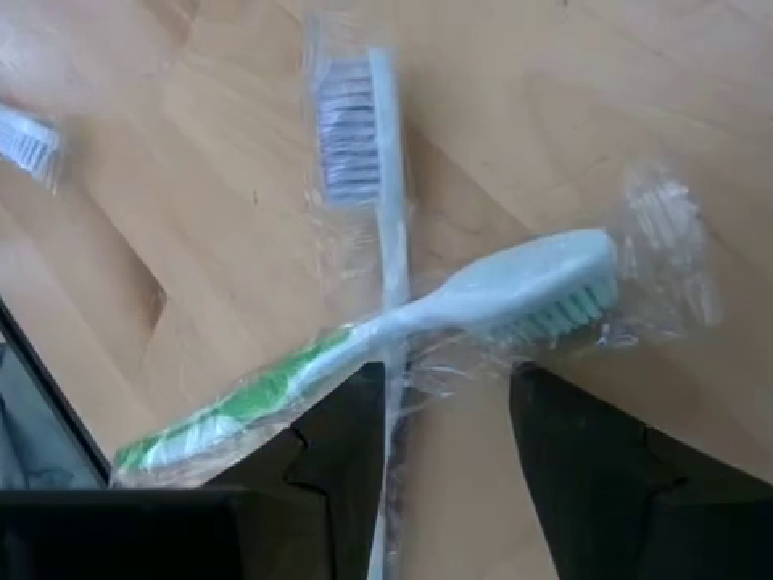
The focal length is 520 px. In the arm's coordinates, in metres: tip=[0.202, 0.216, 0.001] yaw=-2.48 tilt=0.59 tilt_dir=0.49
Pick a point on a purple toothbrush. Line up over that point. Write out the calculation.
Purple toothbrush: pixel (371, 179)
Going straight down, the gripper lands at: (454, 374)
Gap right in the picture ≈ -0.019 m
Gap up in the picture ≈ 0.041 m
Picture right, in the arm's axes = (cos(yaw), sin(yaw)) = (cos(-2.48), sin(-2.48)) = (-0.789, -0.614)
Picture up, in the arm's axes = (-sin(yaw), cos(yaw)) = (0.614, -0.789)
Move = gap right × picture right + gap up × picture up = -0.019 × (-0.789, -0.614) + 0.041 × (0.614, -0.789) = (0.040, -0.021) m
Target = tip + move = (0.202, 0.216) + (0.040, -0.021) = (0.242, 0.195) m
Distance to move = √(0.040² + (-0.021)²) = 0.045 m
Lined up to begin with (within 0.02 m)? 0.045 ≥ 0.02, so no
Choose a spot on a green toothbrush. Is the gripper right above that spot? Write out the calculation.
Green toothbrush: pixel (395, 329)
Going straight down, the gripper lands at: (454, 374)
Gap right in the picture ≈ -0.011 m
Gap up in the picture ≈ 0.011 m
Picture right, in the arm's axes = (cos(yaw), sin(yaw)) = (cos(-2.48), sin(-2.48)) = (-0.789, -0.614)
Picture up, in the arm's axes = (-sin(yaw), cos(yaw)) = (0.614, -0.789)
Move = gap right × picture right + gap up × picture up = -0.011 × (-0.789, -0.614) + 0.011 × (0.614, -0.789) = (0.015, -0.002) m
Target = tip + move = (0.202, 0.216) + (0.015, -0.002) = (0.217, 0.214) m
Distance to move = √(0.015² + (-0.002)²) = 0.015 m
Lined up (within 0.02 m)? 0.015 < 0.02, so yes
